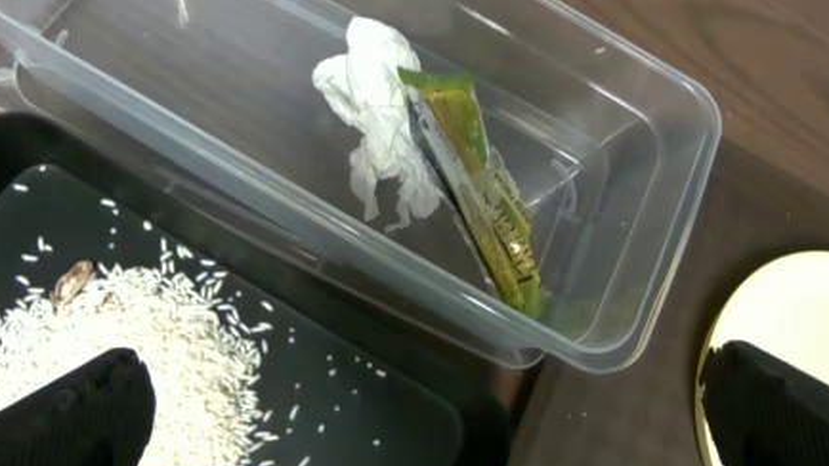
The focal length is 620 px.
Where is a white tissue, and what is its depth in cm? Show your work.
Location: (356, 81)
Edges: (349, 26), (417, 217)
Apparent size = √((417 - 349)² + (217 - 26)²) = 203 px
Actual size ≈ 10.3 cm
Depth = focal length · actual size / apparent size = 620 · 10.3 / 203 = 31.5 cm
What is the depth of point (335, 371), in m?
0.295
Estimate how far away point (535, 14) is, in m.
0.279
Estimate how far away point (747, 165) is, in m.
0.390
